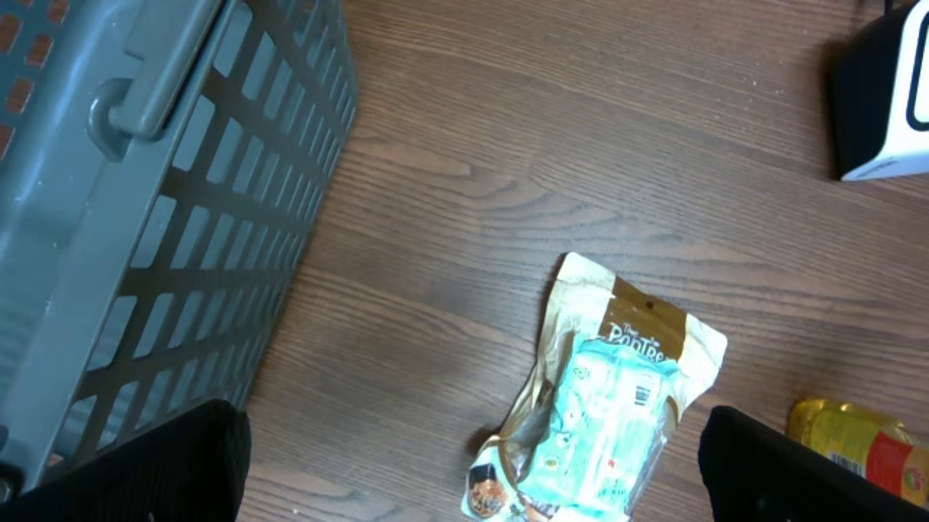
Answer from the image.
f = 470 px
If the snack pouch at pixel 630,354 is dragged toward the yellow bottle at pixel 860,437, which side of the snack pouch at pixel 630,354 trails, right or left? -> left
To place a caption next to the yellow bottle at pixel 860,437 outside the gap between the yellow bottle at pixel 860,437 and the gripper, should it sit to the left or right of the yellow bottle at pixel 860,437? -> right
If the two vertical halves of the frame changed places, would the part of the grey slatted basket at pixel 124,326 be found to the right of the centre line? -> yes
